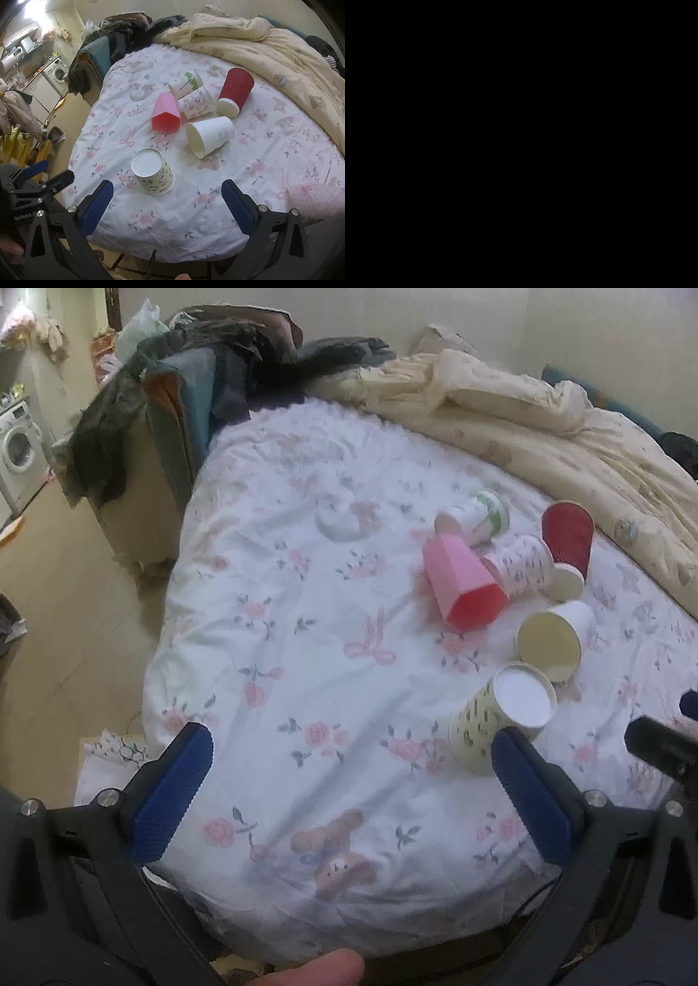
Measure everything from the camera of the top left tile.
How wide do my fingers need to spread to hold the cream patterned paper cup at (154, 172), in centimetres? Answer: I'd say 5.5 centimetres.
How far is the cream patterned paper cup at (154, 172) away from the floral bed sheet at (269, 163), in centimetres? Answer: Around 22.4 centimetres, point to point.
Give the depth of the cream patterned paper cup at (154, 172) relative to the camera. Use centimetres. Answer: Depth: 19.0 centimetres.
